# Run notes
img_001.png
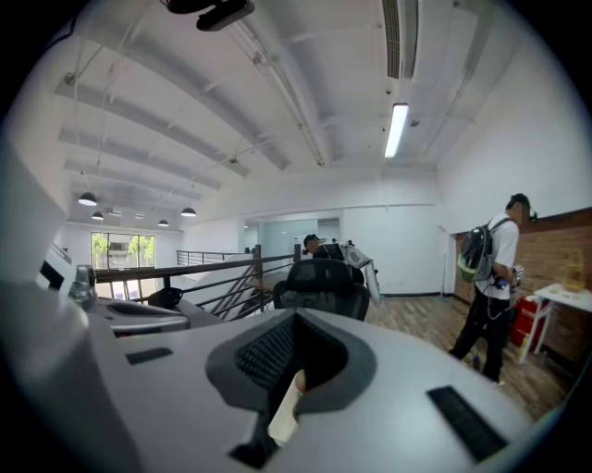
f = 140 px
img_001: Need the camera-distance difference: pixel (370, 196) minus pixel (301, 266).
Approximately 2.25 m.
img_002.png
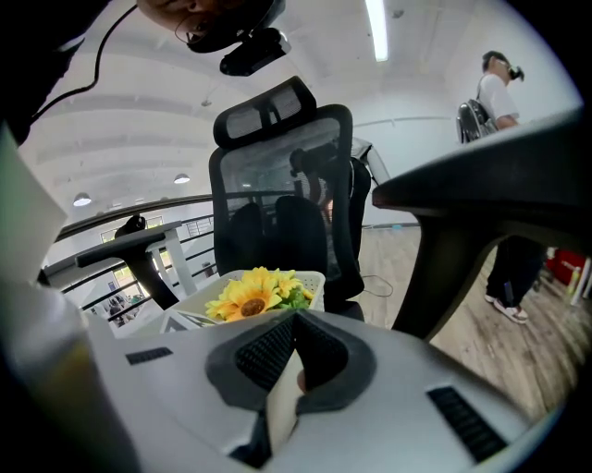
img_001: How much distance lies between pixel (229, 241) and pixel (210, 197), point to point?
~2.08 m
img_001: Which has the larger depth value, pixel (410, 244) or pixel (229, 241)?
Pixel (229, 241) is farther.
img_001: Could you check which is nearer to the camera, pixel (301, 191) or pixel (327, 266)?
That's pixel (327, 266).
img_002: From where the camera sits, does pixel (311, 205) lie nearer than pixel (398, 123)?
yes
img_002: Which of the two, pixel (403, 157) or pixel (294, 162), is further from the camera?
pixel (403, 157)
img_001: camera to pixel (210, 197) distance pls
The depth is 4.96 m.
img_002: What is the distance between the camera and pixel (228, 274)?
Approximately 0.33 m.
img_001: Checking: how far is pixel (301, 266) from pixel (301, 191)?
My estimate is 3.19 m.
